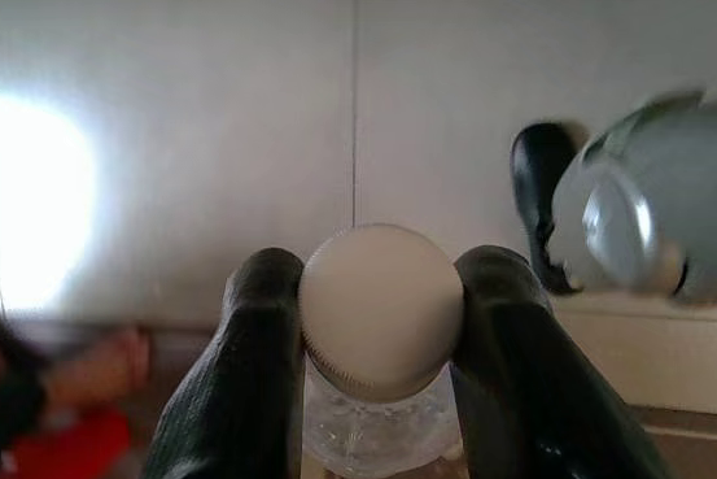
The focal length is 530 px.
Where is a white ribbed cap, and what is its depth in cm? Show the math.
Location: (380, 292)
Edges: (381, 225), (381, 400)
Span in pixels = 400 - 225 = 175 px
True span ~ 2.9 cm
Distance from the camera = focal length * true span / span in pixels = 530 * 2.9 / 175 = 8.8 cm
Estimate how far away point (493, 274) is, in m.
0.086
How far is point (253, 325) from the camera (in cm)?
7.3
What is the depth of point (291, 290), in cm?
8.6
